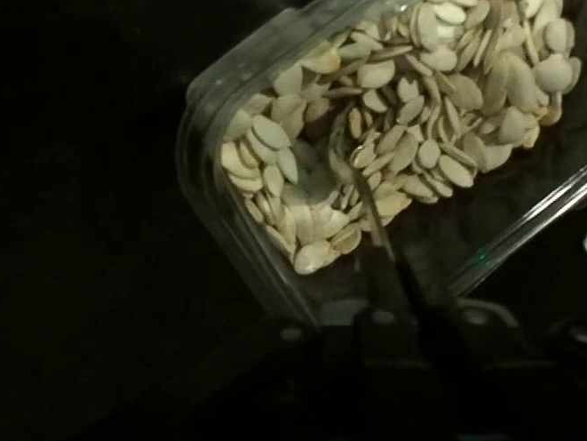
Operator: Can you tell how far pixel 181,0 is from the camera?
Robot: 0.233 m
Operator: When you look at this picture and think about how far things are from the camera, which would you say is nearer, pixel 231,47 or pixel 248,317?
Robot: pixel 231,47
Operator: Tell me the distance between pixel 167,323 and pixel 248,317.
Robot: 0.040 m
